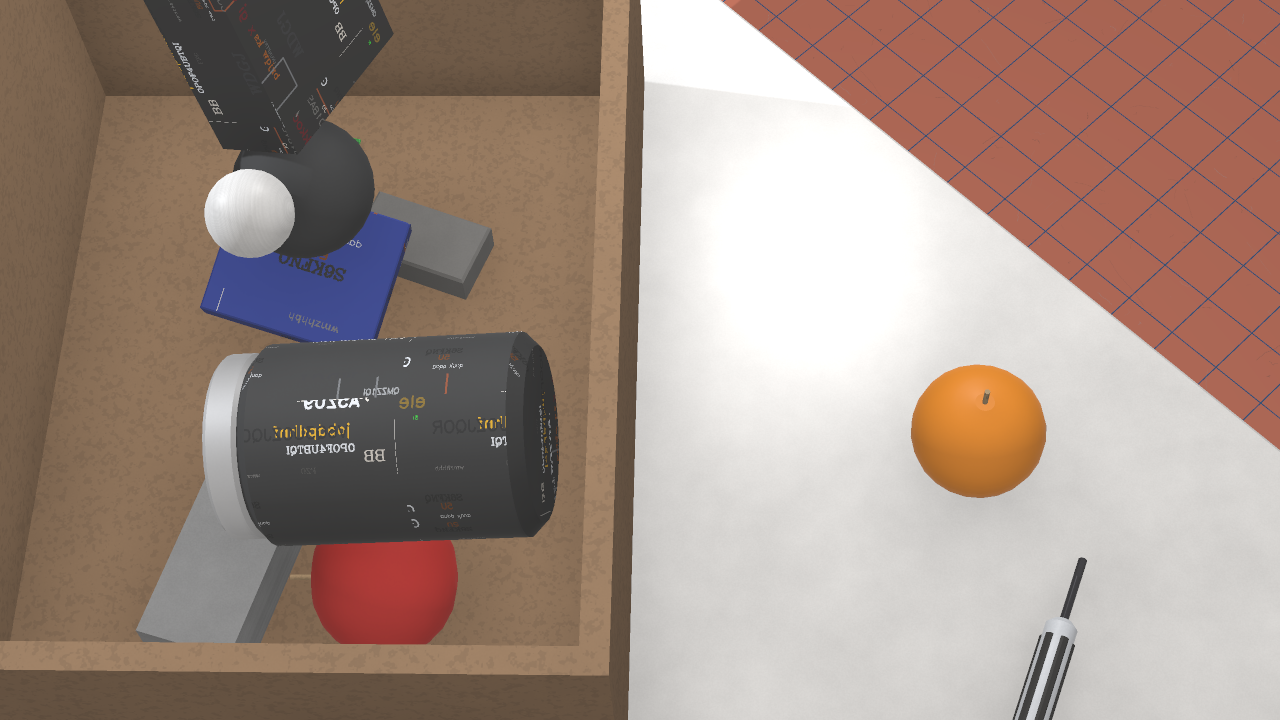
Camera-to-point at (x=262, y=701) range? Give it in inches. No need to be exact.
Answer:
33 inches or so.
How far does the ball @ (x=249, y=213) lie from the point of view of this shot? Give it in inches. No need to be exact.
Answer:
It's about 37 inches away.
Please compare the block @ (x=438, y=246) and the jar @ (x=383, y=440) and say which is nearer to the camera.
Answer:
The jar is nearer.
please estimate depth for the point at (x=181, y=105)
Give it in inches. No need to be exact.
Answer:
45 inches.
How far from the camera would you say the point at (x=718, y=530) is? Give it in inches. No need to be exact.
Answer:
Estimated at 40 inches.
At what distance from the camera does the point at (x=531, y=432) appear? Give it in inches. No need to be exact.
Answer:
Estimated at 35 inches.
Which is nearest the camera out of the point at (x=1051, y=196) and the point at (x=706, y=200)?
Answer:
The closer one is the point at (x=706, y=200).
